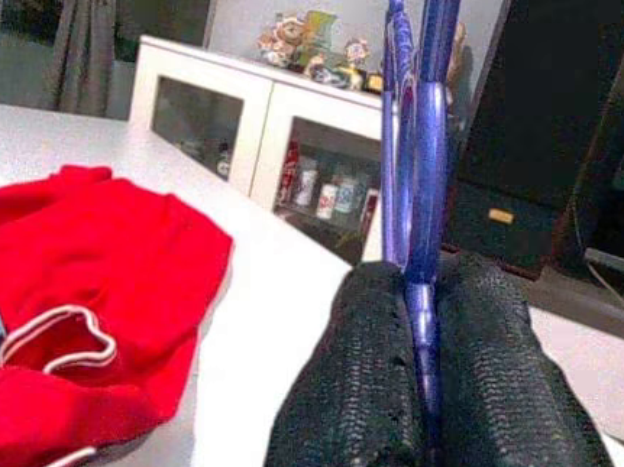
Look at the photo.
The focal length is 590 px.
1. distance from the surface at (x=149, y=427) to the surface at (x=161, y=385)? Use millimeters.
About 57 millimeters
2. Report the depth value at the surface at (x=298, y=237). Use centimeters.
About 77.4 centimeters
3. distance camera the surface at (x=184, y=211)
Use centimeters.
About 65.9 centimeters
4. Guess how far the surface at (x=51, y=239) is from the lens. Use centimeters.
About 52.5 centimeters
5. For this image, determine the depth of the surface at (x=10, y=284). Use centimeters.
About 43.6 centimeters
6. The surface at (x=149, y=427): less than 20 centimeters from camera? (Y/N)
N
